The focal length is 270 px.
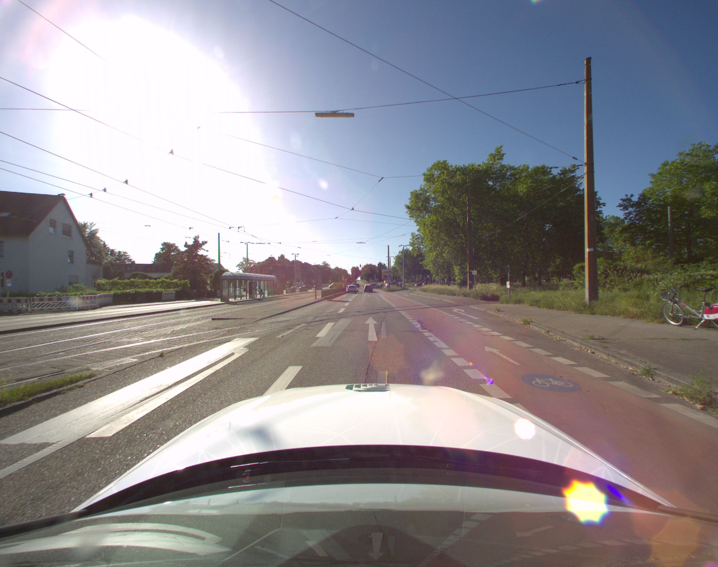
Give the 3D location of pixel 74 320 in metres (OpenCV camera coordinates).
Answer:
(-13.71, 1.79, 12.70)

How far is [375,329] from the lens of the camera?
351 inches

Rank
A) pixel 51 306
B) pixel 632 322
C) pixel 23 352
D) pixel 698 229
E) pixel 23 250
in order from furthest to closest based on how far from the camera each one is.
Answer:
pixel 698 229, pixel 23 250, pixel 51 306, pixel 632 322, pixel 23 352

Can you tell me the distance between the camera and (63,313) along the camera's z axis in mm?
17400

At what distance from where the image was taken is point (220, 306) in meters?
21.4

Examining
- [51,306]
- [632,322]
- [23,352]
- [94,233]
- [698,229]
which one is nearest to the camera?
[23,352]

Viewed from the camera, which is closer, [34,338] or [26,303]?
[34,338]

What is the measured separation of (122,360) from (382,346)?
5536mm

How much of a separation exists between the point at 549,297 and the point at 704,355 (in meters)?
9.46

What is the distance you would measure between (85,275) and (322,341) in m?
41.8

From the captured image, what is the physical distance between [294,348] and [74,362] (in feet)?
14.1

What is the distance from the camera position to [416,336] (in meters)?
7.58

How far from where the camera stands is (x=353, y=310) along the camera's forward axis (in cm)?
1524

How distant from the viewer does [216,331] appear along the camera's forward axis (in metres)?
8.87

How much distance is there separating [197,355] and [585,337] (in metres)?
9.08

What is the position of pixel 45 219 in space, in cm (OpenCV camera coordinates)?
(-3107, -597, 2618)

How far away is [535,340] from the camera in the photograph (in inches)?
277

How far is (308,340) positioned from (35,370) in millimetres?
5180

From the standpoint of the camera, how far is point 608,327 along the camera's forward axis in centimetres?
767

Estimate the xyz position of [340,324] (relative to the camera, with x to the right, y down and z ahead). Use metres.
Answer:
(-0.85, 1.55, 9.88)

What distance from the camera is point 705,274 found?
1114 centimetres

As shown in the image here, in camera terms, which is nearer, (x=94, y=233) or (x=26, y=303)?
(x=26, y=303)

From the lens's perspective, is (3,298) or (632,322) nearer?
(632,322)
